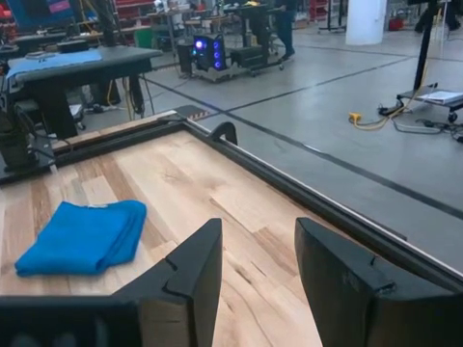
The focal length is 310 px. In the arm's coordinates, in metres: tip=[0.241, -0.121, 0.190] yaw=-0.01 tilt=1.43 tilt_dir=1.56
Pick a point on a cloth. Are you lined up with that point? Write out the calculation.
Cloth: pixel (84, 236)
Where the gripper would land if it went straight down: below the image
Gap right in the image: about -0.223 m
Gap up in the image: about 0.255 m
Image right, in the arm's axes = (cos(yaw), sin(yaw)) = (cos(-0.01), sin(-0.01)) = (1.000, -0.010)
Image up, in the arm's axes = (-sin(yaw), cos(yaw)) = (0.010, 1.000)
Move = gap right * image right + gap up * image up = -0.223 * (1.000, -0.010) + 0.255 * (0.010, 1.000) = (-0.220, 0.257) m
Target = tip + move = (0.241, -0.121) + (-0.220, 0.257) = (0.021, 0.136) m
Length of the move = sqrt((-0.220)^2 + 0.257^2) = 0.338 m
Lined up (within 0.02 m)? 0.338 >= 0.02, so no
